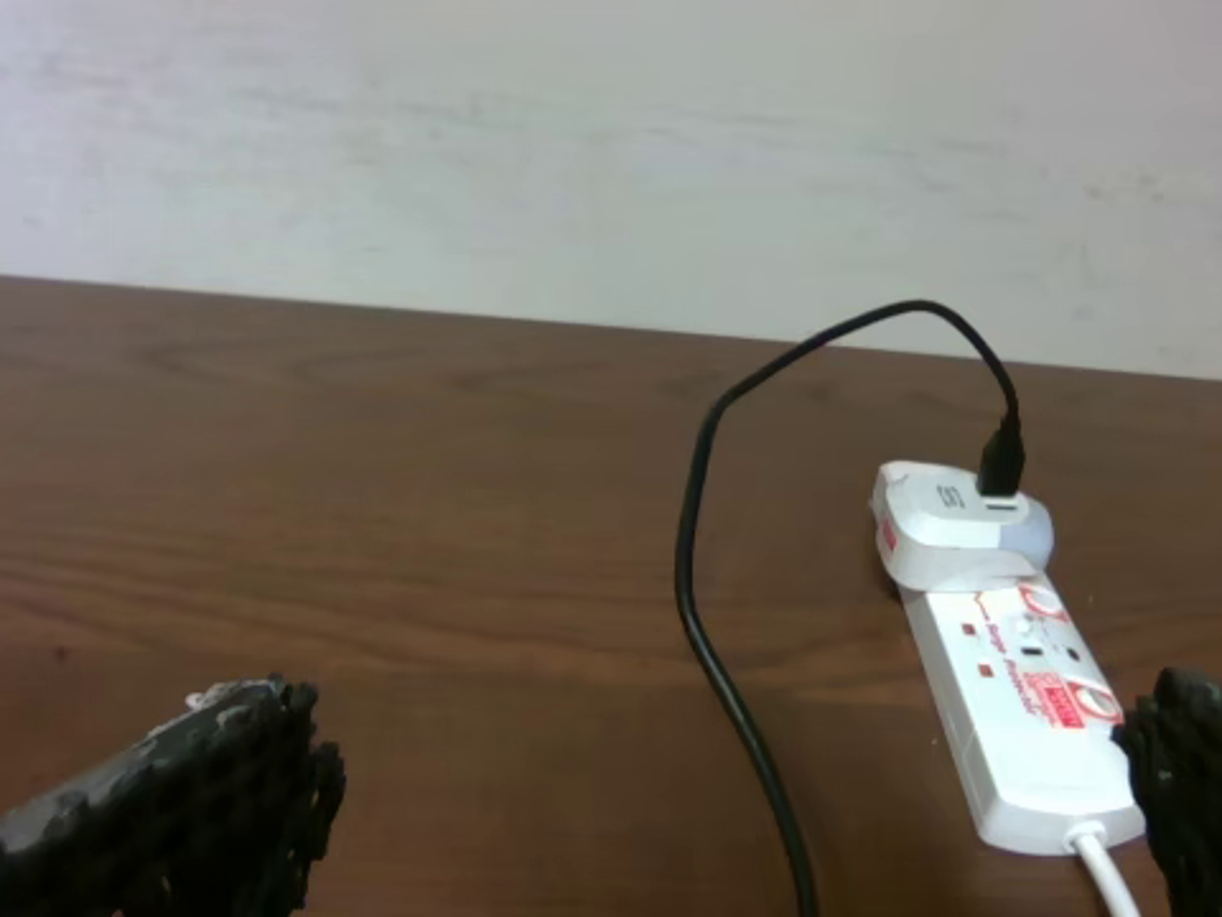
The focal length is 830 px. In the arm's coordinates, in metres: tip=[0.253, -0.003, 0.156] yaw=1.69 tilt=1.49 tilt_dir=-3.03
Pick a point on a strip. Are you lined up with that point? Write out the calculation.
Strip: pixel (1019, 701)
Where the gripper would land, going straight down: below the picture
Offset right in the picture ≈ 0.118 m
Offset up in the picture ≈ 0.147 m
Picture right, in the arm's axes = (cos(yaw), sin(yaw)) = (cos(1.69), sin(1.69)) = (-0.119, 0.993)
Picture up, in the arm's axes = (-sin(yaw), cos(yaw)) = (-0.993, -0.119)
Move = offset right × picture right + offset up × picture up = 0.118 × (-0.119, 0.993) + 0.147 × (-0.993, -0.119) = (-0.160, 0.100) m
New position = tip + move = (0.253, -0.003) + (-0.160, 0.100) = (0.093, 0.097) m
Length of the move = √((-0.160)² + 0.100²) = 0.189 m
Lined up (within 0.02 m)? 0.189 ≥ 0.02, so no
